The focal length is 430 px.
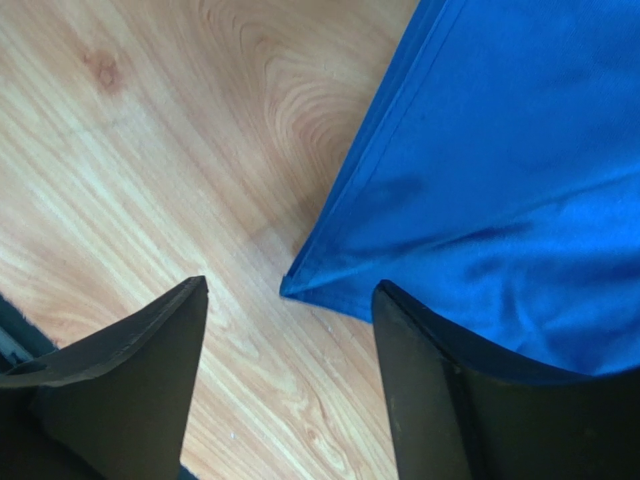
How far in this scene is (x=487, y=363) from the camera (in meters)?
0.08

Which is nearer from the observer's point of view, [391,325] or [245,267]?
[391,325]

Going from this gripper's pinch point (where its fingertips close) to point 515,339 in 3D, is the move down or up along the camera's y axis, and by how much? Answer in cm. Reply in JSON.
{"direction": "down", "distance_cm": 2.5}

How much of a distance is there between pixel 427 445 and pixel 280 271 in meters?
0.10

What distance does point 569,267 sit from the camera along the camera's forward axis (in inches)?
6.85

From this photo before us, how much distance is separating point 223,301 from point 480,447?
0.457 ft

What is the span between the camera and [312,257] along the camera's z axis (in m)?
0.18

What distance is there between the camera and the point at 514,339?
18.7cm

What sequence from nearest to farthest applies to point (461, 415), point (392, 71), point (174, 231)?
point (461, 415), point (392, 71), point (174, 231)

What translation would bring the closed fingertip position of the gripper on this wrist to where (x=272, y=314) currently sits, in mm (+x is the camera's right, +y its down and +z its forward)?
(-10, 16, 41)

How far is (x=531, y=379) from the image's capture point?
6.4 centimetres

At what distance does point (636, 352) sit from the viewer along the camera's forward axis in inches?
7.37

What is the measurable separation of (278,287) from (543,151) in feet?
0.37

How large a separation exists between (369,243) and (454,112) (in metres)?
0.06

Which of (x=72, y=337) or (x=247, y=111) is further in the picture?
(x=72, y=337)

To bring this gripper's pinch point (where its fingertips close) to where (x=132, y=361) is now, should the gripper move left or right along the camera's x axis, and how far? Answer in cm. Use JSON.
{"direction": "left", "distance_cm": 2.5}

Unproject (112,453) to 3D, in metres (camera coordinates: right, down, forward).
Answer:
(-0.036, 0.037, 0.072)

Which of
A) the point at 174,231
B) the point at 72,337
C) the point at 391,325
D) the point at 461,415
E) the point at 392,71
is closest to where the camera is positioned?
the point at 461,415

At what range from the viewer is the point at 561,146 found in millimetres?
156

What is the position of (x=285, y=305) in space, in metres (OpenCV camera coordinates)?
(-0.015, 0.029, 0.188)

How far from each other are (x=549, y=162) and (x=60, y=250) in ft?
0.66

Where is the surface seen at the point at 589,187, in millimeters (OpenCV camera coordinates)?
(97, -19, 162)

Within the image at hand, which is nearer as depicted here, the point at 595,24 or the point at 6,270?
the point at 595,24

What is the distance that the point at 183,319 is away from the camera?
0.12 metres

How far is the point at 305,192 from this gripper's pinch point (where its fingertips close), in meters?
0.04

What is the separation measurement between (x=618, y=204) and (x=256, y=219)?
0.14 meters

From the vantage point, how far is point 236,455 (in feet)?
0.74
